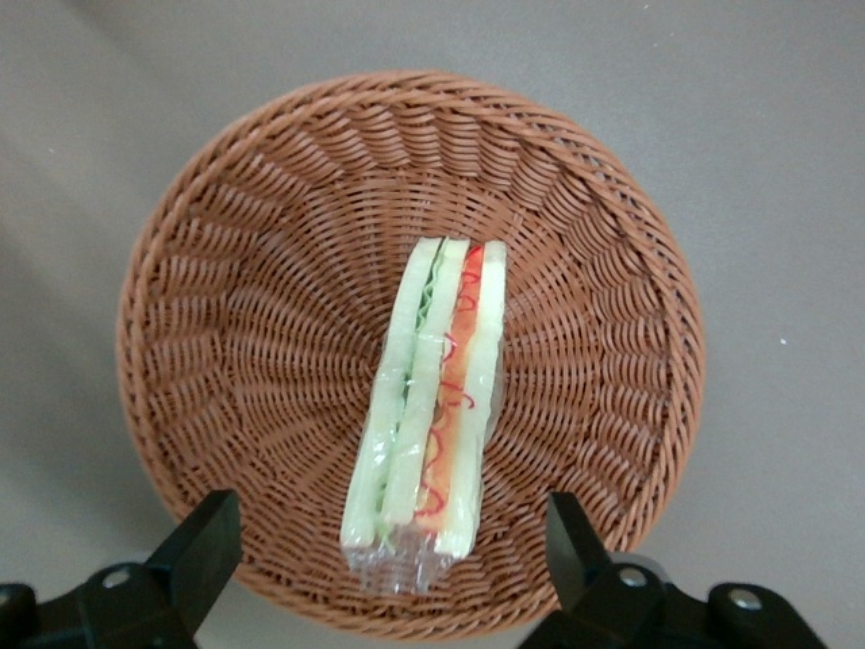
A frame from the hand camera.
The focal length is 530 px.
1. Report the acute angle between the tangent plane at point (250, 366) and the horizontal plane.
4 deg.
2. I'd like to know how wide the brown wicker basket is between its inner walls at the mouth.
27 cm.
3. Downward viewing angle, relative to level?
78 deg.
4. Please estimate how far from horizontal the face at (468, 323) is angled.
41 deg.
